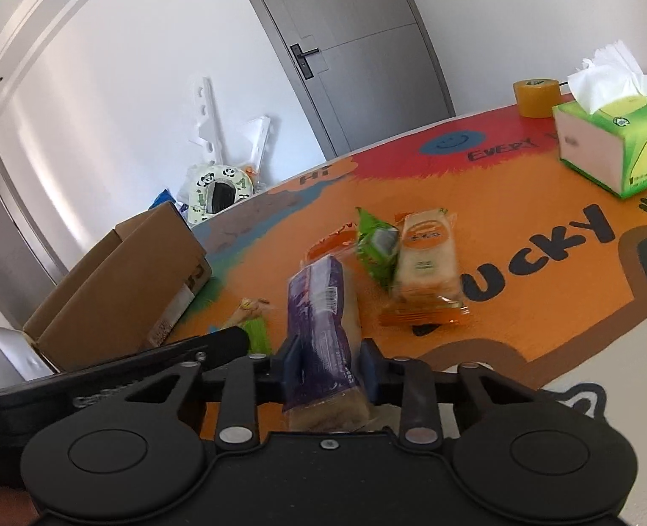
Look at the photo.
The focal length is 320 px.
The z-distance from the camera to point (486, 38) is 89.5cm.
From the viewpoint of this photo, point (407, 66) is 155.9cm away.
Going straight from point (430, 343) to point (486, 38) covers 133.0cm.
